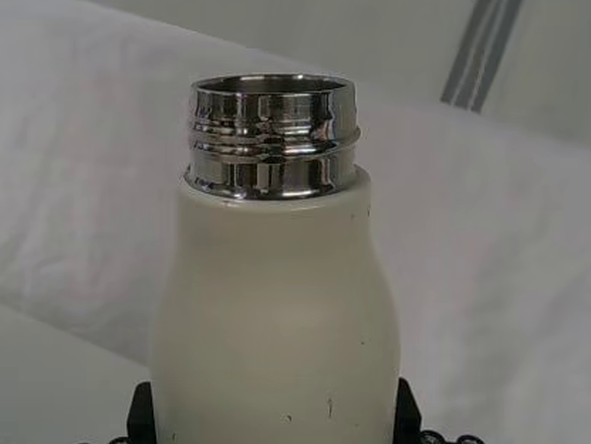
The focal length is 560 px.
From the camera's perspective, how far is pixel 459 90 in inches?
28.07

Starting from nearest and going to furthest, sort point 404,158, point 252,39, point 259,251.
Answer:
point 259,251
point 404,158
point 252,39

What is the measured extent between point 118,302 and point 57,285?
0.249 feet

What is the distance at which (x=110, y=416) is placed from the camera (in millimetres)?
437

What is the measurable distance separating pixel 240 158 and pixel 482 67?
65.5 centimetres

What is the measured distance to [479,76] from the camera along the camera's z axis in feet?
2.320

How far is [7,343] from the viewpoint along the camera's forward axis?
484mm

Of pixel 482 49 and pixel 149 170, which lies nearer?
pixel 149 170

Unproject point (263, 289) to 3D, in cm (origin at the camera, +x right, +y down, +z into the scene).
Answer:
(-0.7, 1.5, 12.7)

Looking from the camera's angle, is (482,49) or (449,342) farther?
(482,49)

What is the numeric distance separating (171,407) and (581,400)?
49.1cm

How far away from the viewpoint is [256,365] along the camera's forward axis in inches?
5.04

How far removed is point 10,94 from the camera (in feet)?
1.876

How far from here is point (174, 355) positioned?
137 mm

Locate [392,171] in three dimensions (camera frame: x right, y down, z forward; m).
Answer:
(0.087, -0.046, 0.517)

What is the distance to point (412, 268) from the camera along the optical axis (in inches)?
20.76

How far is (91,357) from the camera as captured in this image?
19.88 inches

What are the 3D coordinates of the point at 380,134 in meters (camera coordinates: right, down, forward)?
(0.076, -0.079, 0.514)

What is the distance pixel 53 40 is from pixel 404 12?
0.432 metres

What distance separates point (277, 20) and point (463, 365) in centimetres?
50.1

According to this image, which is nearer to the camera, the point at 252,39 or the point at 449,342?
the point at 449,342

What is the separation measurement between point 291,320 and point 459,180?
1.353 ft

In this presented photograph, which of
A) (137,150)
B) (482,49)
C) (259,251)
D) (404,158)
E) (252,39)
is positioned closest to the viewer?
(259,251)
